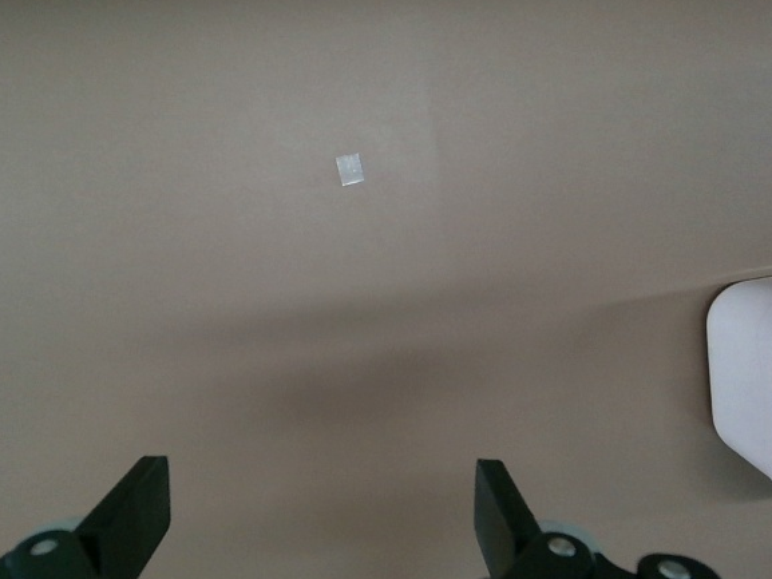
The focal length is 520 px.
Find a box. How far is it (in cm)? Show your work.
Pixel: (748, 381)
Edge pixels: (743, 282), (743, 456)
Apparent span = 456 − 282 = 174 px
Physical span ≈ 18.0 cm
Distance from the camera = focal length × physical span ÷ apparent span = 520 × 18.0 ÷ 174 = 53.8 cm
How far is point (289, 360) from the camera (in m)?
0.573
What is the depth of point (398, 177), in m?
0.543
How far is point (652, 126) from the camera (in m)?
0.538
